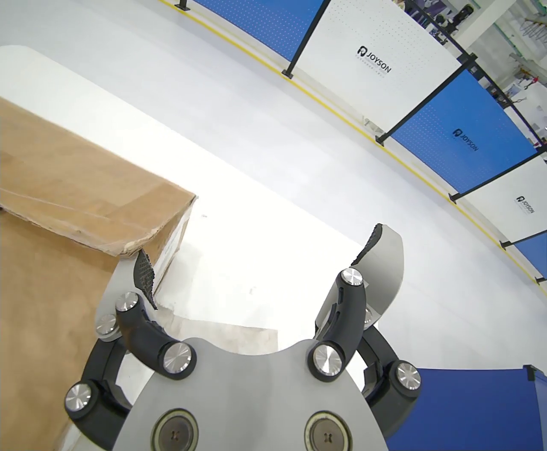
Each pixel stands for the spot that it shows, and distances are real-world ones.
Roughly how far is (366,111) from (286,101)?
107.0 centimetres

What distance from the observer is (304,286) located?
0.397 meters

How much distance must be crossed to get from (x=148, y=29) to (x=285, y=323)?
8.268 ft

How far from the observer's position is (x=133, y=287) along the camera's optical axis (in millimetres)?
89

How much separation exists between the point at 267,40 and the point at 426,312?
119.77 inches

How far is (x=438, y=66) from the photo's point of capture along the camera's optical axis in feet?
5.855

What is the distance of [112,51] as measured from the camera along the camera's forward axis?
1442 mm

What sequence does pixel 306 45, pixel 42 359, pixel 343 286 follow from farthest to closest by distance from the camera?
pixel 306 45 > pixel 42 359 > pixel 343 286

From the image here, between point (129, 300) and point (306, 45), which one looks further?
point (306, 45)

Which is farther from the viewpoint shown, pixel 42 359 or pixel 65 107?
pixel 65 107

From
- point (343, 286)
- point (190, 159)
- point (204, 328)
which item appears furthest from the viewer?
point (190, 159)

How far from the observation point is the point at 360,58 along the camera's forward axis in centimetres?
198.8

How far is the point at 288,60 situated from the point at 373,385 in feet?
9.526

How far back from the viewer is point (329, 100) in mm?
2398

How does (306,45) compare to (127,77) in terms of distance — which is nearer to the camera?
(127,77)

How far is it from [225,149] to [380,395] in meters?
1.494

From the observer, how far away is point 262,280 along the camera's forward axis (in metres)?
0.370

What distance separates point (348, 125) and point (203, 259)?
2617 mm

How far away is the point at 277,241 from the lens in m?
0.417

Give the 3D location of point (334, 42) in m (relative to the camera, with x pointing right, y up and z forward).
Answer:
(0.819, 1.851, 1.969)

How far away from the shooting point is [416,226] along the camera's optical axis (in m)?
1.967

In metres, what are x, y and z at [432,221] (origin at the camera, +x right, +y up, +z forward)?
(1.972, 0.006, 2.153)

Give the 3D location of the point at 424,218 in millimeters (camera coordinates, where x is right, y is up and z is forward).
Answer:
(1826, 38, 2103)
